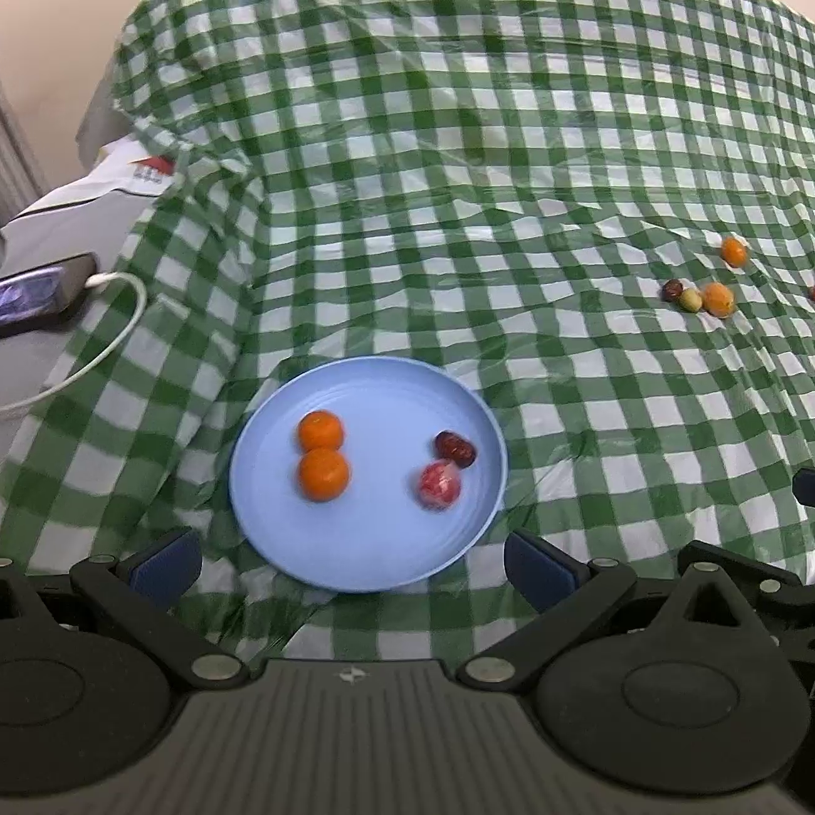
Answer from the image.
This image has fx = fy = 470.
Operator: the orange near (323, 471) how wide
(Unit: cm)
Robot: 3.7 cm.
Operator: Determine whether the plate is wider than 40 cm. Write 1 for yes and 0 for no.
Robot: 0
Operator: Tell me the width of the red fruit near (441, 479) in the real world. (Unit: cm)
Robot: 3.0 cm.
